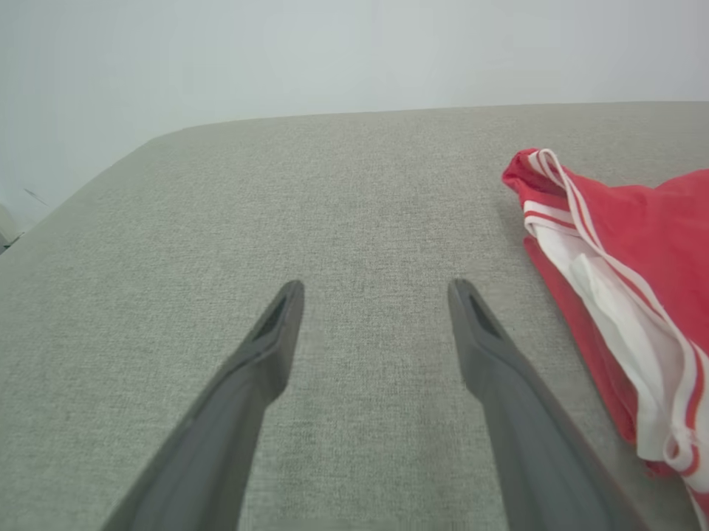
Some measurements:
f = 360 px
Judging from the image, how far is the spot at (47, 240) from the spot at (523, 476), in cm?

roughly 37.3 cm

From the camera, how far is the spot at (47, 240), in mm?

roughly 298 mm

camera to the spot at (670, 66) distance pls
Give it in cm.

roughly 54.3 cm

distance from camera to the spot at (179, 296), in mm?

roughly 218 mm

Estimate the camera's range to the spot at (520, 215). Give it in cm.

roughly 23.3 cm

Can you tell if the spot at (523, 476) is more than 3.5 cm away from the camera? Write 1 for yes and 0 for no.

1

